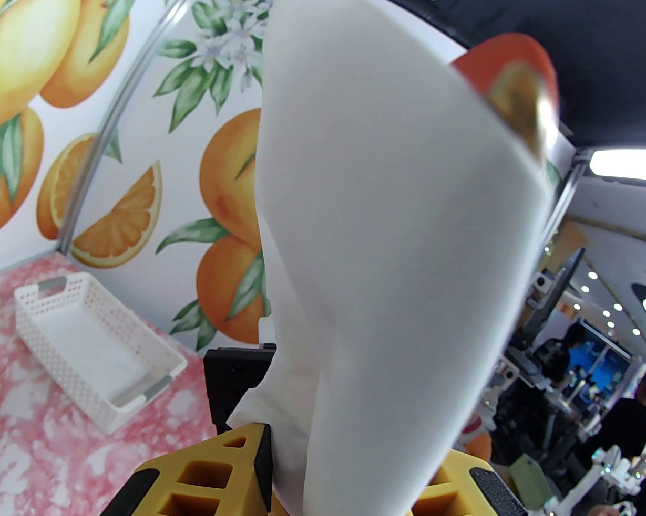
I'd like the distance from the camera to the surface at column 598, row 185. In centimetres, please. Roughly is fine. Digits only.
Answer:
262
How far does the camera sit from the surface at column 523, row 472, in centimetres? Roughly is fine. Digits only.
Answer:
98
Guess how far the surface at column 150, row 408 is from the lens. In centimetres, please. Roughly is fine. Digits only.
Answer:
53
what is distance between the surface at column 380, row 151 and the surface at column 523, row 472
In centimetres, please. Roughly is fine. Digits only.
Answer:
146
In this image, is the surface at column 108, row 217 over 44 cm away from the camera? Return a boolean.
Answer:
True
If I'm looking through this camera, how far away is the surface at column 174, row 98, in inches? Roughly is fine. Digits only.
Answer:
27
